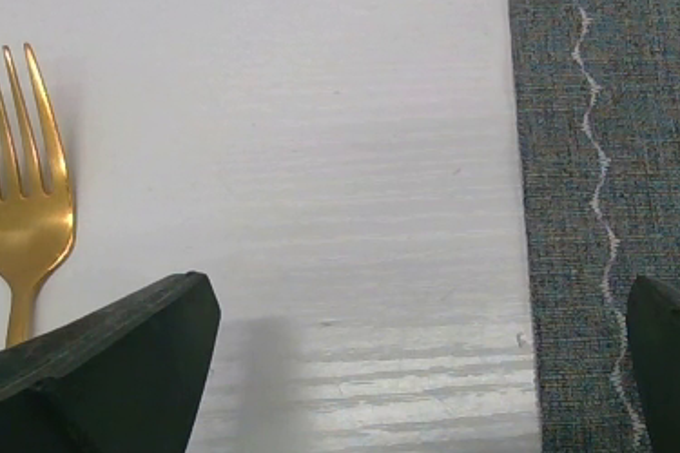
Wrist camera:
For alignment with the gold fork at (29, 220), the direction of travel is left.
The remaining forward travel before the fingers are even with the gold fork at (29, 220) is 4cm.
